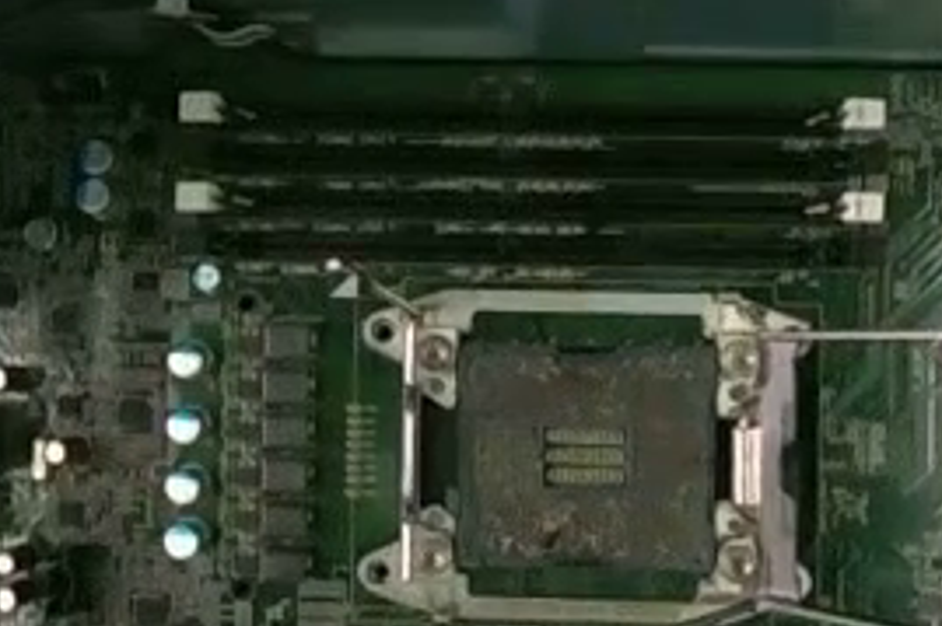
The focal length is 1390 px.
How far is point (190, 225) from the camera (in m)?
0.324
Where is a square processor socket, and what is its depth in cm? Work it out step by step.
Pixel: (590, 445)
Opposite edges: (460, 458), (716, 458)
Apparent span = 716 - 460 = 256 px
True span ≈ 5.8 cm
Distance from the camera = focal length · true span / apparent span = 1390 · 5.8 / 256 = 31.5 cm
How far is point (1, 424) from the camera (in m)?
0.326
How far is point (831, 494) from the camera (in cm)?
32.0
